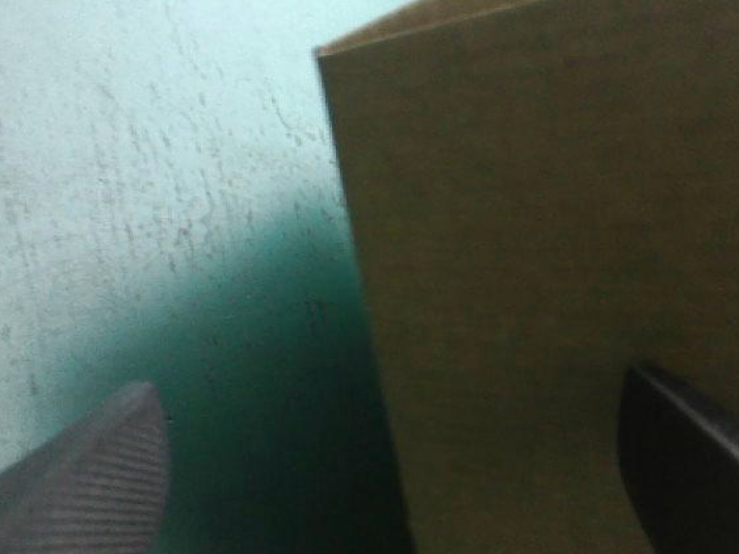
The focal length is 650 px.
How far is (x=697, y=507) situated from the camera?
0.09m

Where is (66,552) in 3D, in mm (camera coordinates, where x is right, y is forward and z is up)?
(-40, 89, -36)

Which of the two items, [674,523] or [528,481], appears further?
[528,481]

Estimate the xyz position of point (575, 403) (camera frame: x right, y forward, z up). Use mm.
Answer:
(39, 124, -24)

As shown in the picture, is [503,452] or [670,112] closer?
[670,112]

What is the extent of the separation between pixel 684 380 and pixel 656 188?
0.03 metres

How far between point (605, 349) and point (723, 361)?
0.02m

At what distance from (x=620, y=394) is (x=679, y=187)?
0.04 meters

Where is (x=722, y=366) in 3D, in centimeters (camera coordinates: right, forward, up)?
(6.0, 11.1, -1.5)

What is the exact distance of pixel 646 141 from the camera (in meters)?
0.11

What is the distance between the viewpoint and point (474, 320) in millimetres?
127

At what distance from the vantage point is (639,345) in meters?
0.12

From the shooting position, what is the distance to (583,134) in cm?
10.9

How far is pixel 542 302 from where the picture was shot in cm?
12.0

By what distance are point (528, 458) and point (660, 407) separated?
36 millimetres

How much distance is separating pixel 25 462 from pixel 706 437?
9.3cm

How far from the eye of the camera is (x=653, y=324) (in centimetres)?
11.4

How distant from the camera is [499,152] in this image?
0.12 m

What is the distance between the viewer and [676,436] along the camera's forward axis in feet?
0.32

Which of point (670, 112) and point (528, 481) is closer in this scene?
point (670, 112)

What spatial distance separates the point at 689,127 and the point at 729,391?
46mm
